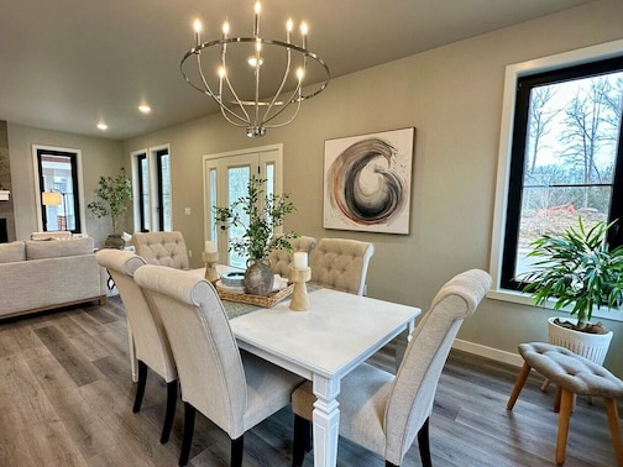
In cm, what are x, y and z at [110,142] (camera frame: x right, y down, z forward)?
(-434, -195, 651)

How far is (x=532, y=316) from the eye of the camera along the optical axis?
263 centimetres

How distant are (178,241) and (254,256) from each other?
56.8 inches

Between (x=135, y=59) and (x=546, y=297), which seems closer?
(x=546, y=297)

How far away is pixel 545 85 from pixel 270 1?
2.12 meters

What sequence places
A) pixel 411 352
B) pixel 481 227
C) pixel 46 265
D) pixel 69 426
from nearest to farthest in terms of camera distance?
pixel 411 352, pixel 69 426, pixel 481 227, pixel 46 265

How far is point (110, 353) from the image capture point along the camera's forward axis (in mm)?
2604

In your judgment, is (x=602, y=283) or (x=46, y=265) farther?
(x=46, y=265)

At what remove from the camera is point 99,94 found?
3790mm

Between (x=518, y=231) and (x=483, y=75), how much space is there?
128cm

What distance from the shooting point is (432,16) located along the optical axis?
2396 mm

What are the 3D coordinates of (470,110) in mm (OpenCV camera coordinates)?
(1292, -1013, 2765)

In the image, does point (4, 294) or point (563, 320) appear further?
point (4, 294)

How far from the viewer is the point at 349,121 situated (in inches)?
134

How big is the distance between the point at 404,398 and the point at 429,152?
2.34 metres

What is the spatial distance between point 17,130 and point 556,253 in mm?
7812

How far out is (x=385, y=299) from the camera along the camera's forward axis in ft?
10.9

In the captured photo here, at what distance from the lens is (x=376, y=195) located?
127 inches

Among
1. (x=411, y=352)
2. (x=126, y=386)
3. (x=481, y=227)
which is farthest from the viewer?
(x=481, y=227)

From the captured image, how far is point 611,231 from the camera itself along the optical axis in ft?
7.88

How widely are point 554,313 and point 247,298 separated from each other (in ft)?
7.60

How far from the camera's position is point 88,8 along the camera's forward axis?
210cm

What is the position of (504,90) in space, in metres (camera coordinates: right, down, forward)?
(1.47, -1.10, 2.61)
